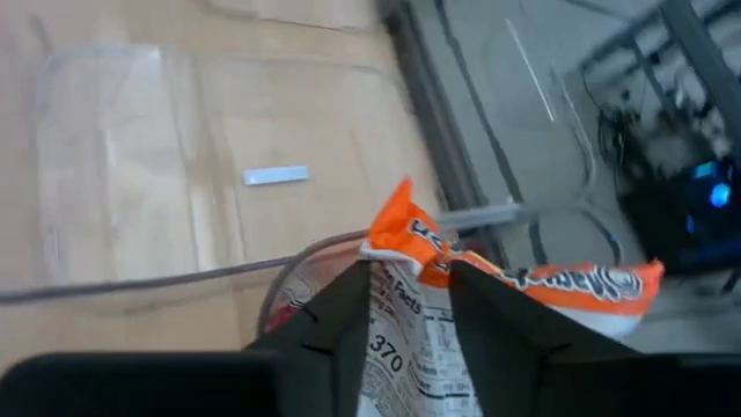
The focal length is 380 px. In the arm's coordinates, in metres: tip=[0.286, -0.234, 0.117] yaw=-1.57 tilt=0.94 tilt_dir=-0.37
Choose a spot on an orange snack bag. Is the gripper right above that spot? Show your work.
Orange snack bag: at (405, 327)
Going straight down, the gripper lands at: (407, 275)
Gap right in the picture ≈ 0.001 m
Gap up in the picture ≈ -0.014 m
Picture right, in the arm's axes = (cos(yaw), sin(yaw)) = (cos(-1.57), sin(-1.57)) = (0.001, -1.000)
Picture up, in the arm's axes = (-sin(yaw), cos(yaw)) = (1.000, 0.001)
Move = gap right * picture right + gap up * picture up = 0.001 * (0.001, -1.000) + (-0.014) * (1.000, 0.001) = (-0.014, -0.001) m
Target = tip + move = (0.286, -0.234) + (-0.014, -0.001) = (0.272, -0.235) m
Length of the move = sqrt((-0.014)^2 + (-0.001)^2) = 0.014 m
Lined up (within 0.02 m)? 0.014 < 0.02, so yes
